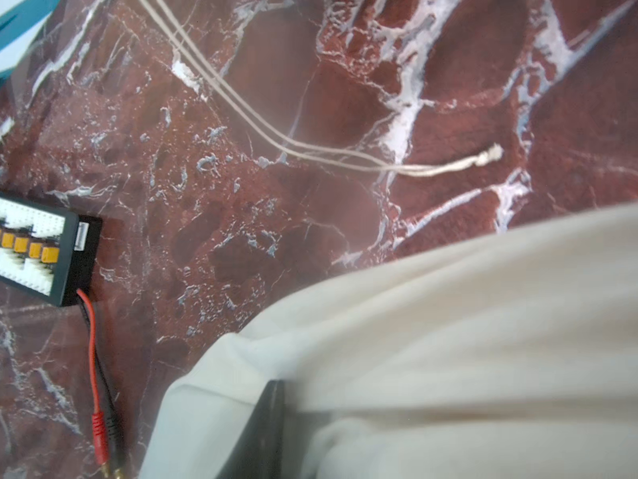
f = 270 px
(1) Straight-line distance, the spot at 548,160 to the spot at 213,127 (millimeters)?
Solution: approximately 204 mm
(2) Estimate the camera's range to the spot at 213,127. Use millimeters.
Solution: approximately 191 mm
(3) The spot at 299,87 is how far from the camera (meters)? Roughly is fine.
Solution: approximately 0.18 m
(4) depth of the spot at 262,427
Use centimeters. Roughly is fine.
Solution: approximately 7 cm
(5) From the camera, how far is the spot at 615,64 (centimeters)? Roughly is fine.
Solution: approximately 14 cm
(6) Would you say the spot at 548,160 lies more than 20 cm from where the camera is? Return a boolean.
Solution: false
